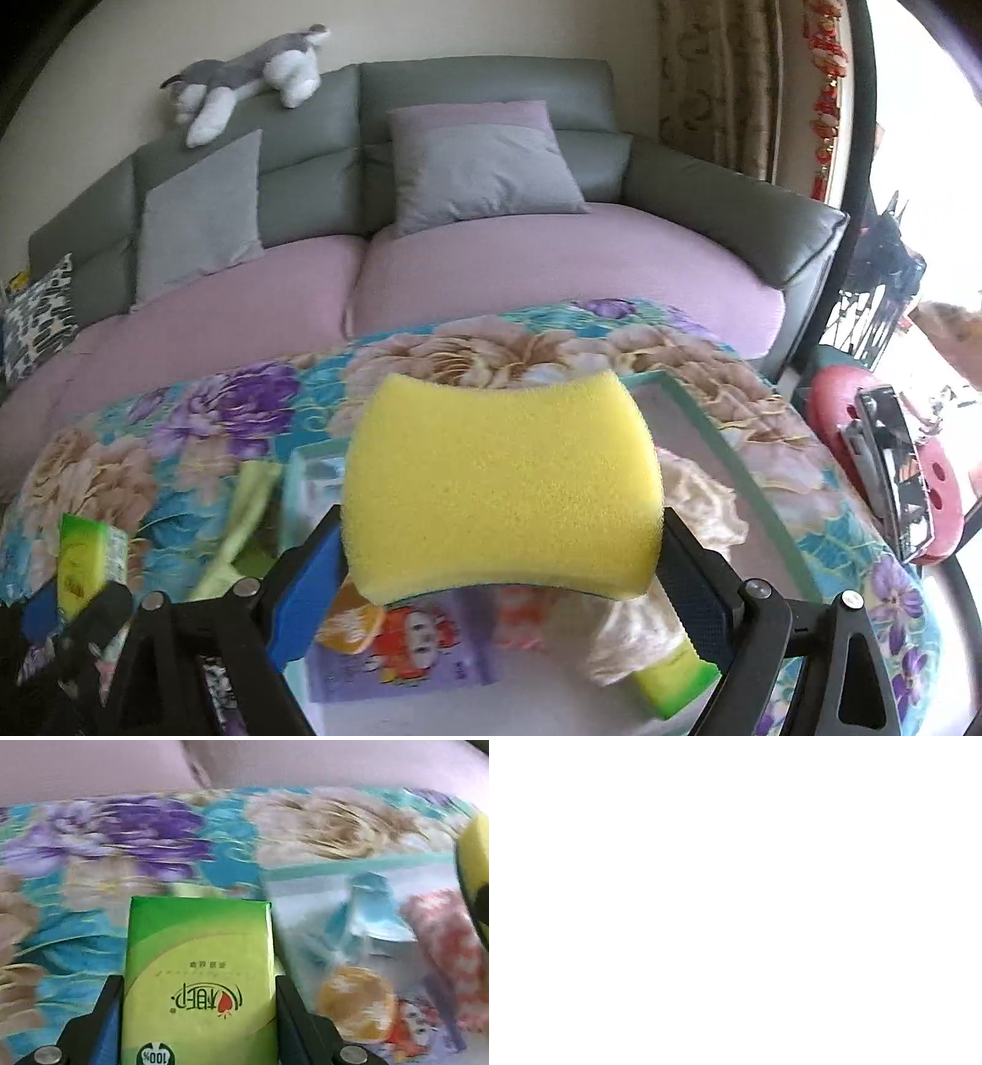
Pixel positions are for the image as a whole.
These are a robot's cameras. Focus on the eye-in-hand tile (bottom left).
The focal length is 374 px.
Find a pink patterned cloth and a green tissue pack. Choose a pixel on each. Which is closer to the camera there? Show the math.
Pink patterned cloth: at (450, 952), depth ≈ 22.5 cm
Green tissue pack: at (201, 995), depth ≈ 10.4 cm
Compare the depths: 10.4 < 22.5
Closer to the camera: green tissue pack
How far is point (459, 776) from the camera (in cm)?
53.8
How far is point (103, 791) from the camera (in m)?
0.435
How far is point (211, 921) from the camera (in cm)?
11.6
